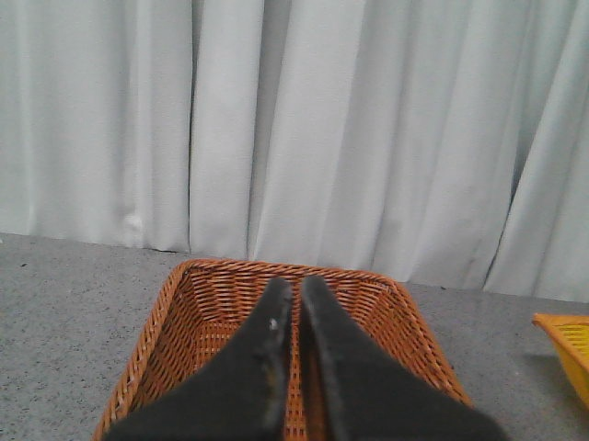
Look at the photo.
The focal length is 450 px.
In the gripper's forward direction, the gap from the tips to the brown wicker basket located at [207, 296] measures thirty-two centimetres.
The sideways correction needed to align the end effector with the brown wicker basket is nine centimetres to the left.
